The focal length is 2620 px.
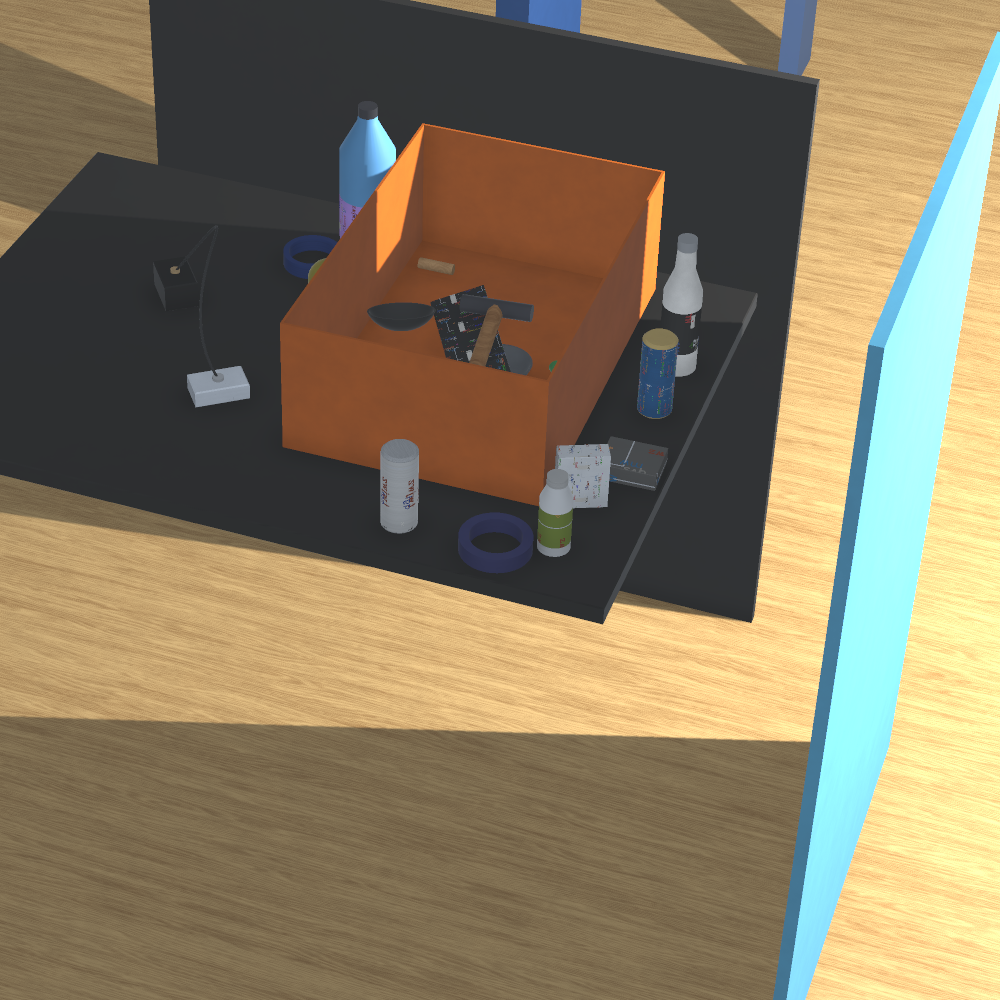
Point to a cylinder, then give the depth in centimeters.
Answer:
(436, 266), 420.8 centimeters

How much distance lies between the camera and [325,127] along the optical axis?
15.113 ft

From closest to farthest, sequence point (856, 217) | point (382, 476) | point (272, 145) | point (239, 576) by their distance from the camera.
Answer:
point (382, 476)
point (272, 145)
point (239, 576)
point (856, 217)

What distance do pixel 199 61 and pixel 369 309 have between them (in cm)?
83.7

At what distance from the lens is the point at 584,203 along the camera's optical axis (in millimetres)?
4148

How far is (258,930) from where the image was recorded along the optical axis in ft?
14.12

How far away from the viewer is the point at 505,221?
421.7cm

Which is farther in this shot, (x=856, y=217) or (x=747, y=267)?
(x=856, y=217)

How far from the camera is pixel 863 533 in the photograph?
343.3 centimetres

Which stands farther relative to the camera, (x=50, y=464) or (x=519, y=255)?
(x=519, y=255)

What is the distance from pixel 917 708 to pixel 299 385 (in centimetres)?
155.7

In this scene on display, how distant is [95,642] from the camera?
4848mm

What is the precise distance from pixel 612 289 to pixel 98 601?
148.7cm

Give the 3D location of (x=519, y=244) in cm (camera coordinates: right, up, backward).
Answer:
(3.2, 41.3, -423.4)

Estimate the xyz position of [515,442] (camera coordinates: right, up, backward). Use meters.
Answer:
(0.022, 0.081, -3.701)

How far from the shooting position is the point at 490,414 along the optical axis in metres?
3.69

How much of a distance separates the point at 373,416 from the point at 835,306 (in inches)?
89.22

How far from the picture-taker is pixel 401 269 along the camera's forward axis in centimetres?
421.5
